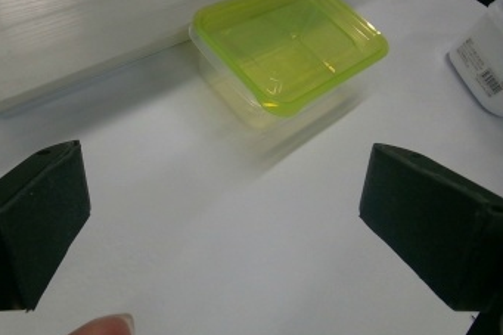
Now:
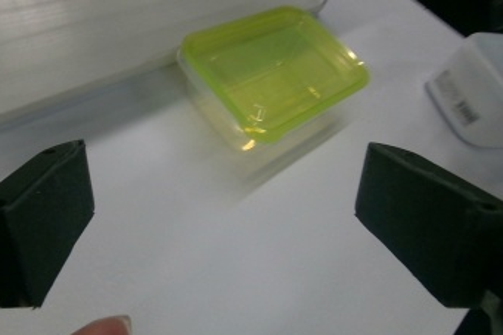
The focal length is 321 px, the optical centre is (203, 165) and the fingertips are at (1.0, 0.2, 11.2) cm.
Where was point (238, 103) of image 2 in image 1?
[254, 78]
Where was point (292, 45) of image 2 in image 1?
[307, 17]
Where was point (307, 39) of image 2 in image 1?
[322, 10]
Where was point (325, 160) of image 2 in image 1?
[343, 135]
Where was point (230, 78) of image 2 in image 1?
[245, 53]
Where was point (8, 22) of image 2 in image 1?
[15, 5]
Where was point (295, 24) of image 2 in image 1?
out of view
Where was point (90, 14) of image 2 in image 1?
out of view
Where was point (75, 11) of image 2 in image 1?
out of view
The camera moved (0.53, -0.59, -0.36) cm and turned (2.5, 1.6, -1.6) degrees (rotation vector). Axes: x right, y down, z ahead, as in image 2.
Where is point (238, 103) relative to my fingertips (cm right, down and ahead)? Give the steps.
In image 1: (254, 78)
Lens distortion: small
Without the rotation = (254, 78) rotated by (-2.5, -1.6, 1.6) degrees = (247, 94)
Parallax in x = 247 - 238 = 9 px, too small to triangulate
Estimated depth ≈ 23.3 cm
Right of the camera = (x - centre x) · depth / focal length = (238 - 203) · 23.3 / 321 = 2.5 cm
Down from the camera = (y - centre y) · depth / focal length = (103 - 165) · 23.3 / 321 = -4.5 cm
Offset = (right, down, depth) - fingertips = (2.5, -4.5, 23.3) - (1.0, 0.2, 11.2) = (1.5, -4.7, 12.1) cm
Is that point where the fingertips would close? no
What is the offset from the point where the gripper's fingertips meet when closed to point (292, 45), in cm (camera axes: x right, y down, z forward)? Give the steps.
In image 1: (307, 17)
Lens distortion: small
Without the rotation = (307, 17) rotated by (-2.5, -1.6, 1.6) degrees = (299, 38)
Parallax in x = 299 - 292 = 7 px, too small to triangulate
Estimated depth ≈ 31.4 cm
Right of the camera ≈ 8.8 cm
Down from the camera ≈ -11.9 cm
Offset = (right, down, depth) - fingertips = (8.8, -11.9, 31.4) - (1.0, 0.2, 11.2) = (7.8, -12.1, 20.2) cm
Is that point where the fingertips would close? no
